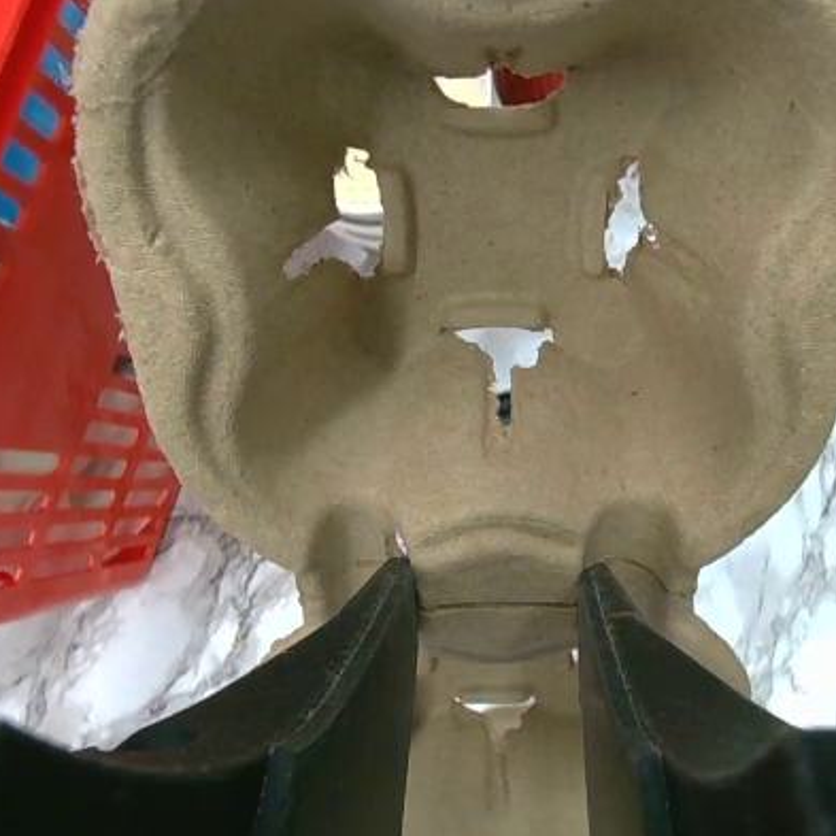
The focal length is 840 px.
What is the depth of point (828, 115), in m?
0.103
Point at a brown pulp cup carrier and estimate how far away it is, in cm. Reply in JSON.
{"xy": [488, 258], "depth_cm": 14.9}
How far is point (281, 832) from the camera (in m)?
0.068
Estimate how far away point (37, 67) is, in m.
0.235
